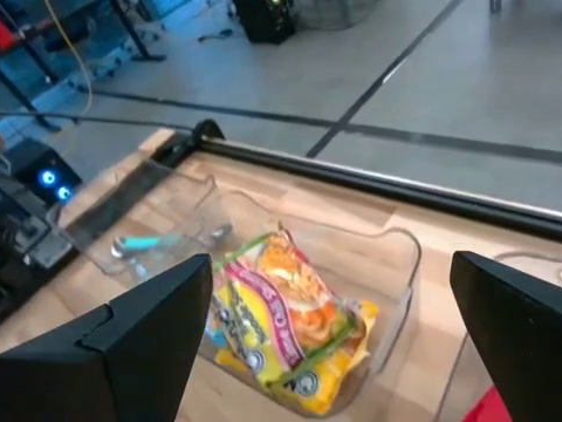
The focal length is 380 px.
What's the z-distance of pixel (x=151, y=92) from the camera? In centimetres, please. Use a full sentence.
The distance from the camera to pixel (x=151, y=92) is 378.0 centimetres.

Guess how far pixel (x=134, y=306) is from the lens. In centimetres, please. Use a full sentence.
Pixel (x=134, y=306) sits 7.5 centimetres from the camera.

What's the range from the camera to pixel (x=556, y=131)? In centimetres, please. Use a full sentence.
The camera is separated from pixel (x=556, y=131) by 163.1 centimetres.

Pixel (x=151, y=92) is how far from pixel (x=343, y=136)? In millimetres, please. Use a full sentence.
Taking depth into account, pixel (x=343, y=136) and pixel (x=151, y=92) are 2405 millimetres apart.

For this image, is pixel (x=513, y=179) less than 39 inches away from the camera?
No

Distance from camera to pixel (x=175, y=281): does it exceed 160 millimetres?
No

